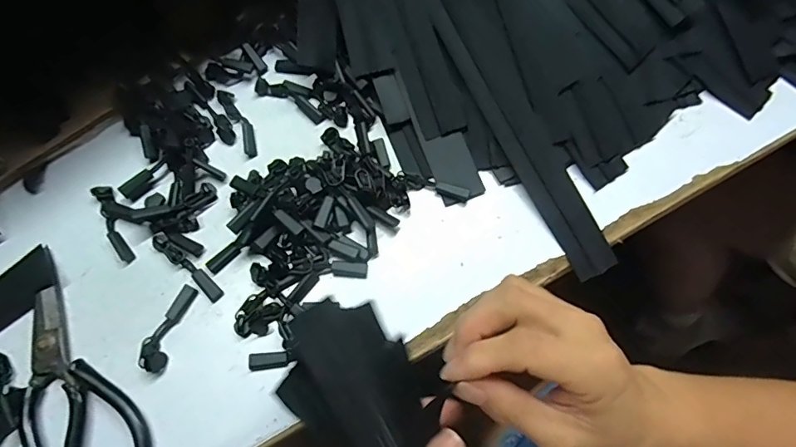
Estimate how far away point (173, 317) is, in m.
0.298
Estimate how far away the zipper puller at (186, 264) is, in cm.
31.9
